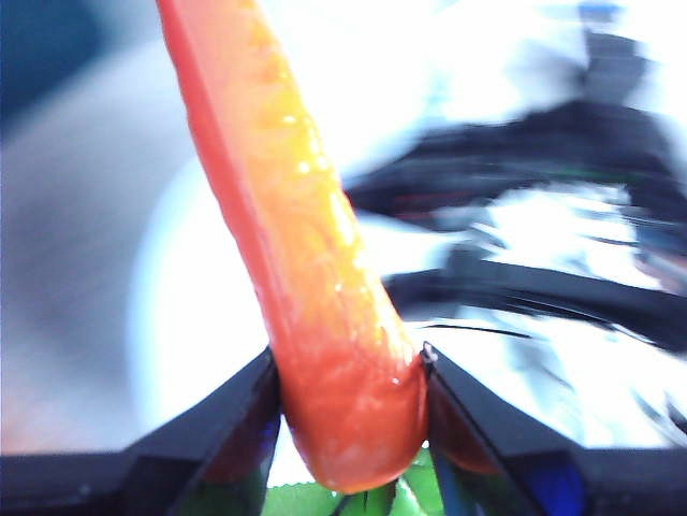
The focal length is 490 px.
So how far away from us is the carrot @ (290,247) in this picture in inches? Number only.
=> 4.5
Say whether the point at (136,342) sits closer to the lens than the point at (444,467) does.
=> no
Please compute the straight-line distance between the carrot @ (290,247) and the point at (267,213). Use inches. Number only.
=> 0.4
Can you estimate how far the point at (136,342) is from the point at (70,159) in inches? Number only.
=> 5.4
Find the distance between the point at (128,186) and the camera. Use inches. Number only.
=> 14.9
